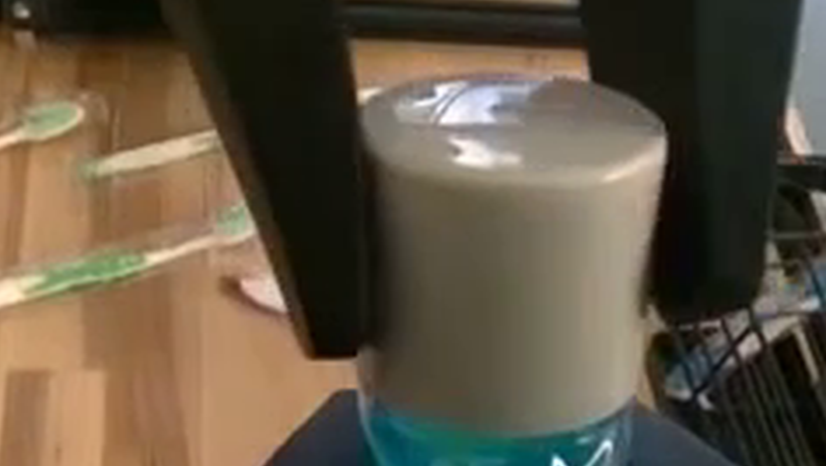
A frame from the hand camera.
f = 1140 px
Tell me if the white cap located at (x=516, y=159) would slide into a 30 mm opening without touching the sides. Yes
